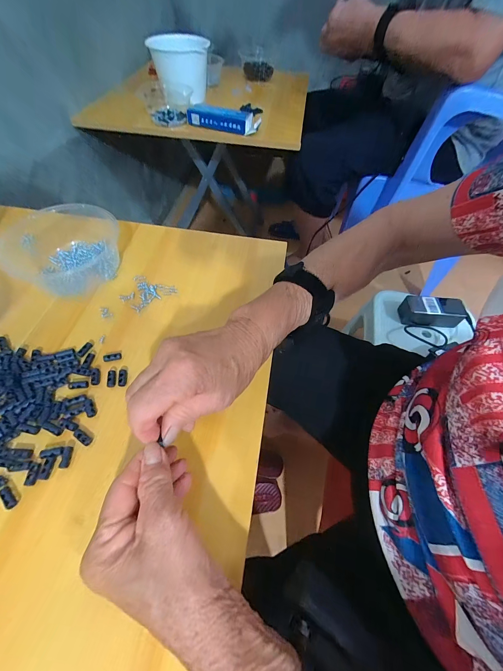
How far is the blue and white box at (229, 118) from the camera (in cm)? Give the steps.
Endpoints: (187, 119), (261, 119)
Actual span ≈ 17.3 cm
Apparent span = 261 − 187 = 74 px
Focal length ≈ 270 px
Depth = focal length × actual span / apparent span = 270 × 17.3 / 74 = 63.1 cm
